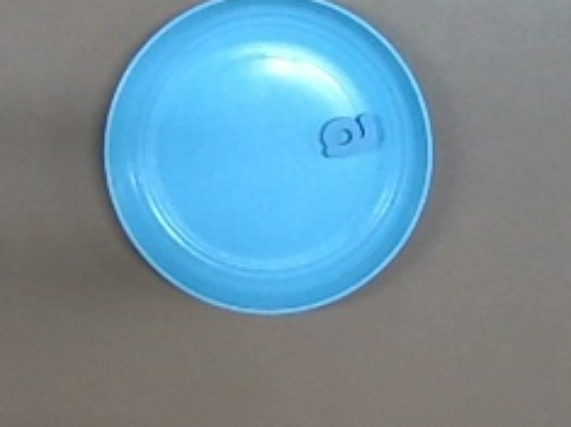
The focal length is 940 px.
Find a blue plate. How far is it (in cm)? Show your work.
Position in the image: (266, 122)
Edges: (154, 266), (383, 38)
Size in pixels = √((383 - 154)² + (266 - 38)²) = 323 px
Physical size ≈ 19.7 cm
Depth = focal length · physical size / size in pixels = 940 · 19.7 / 323 = 57.3 cm
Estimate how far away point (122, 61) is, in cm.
58.5
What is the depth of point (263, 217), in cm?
58.8
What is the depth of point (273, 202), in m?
0.587
